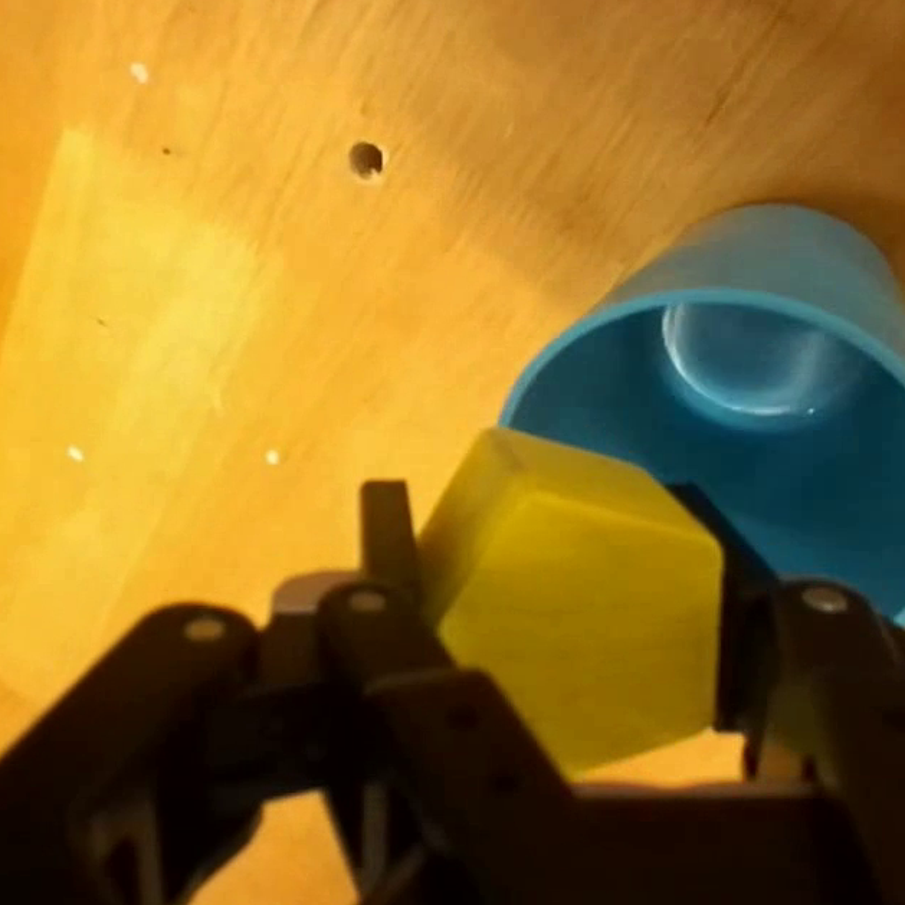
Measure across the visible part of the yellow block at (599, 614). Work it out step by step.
Physical span ≈ 4.7 cm
Edges: (459, 468), (708, 727)
Span in the image = √((708 - 459)² + (727 - 468)²) = 359 px
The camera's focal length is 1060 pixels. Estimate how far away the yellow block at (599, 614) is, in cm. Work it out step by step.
Distance = focal length × physical span / span in the image = 1060 × 4.7 / 359 = 13.9 cm
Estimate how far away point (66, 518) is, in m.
0.405
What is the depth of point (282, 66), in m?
0.275
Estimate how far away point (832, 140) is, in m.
0.229
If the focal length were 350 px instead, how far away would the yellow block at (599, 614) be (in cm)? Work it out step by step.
Distance = focal length × physical span / span in the image = 350 × 4.7 / 359 = 4.6 cm
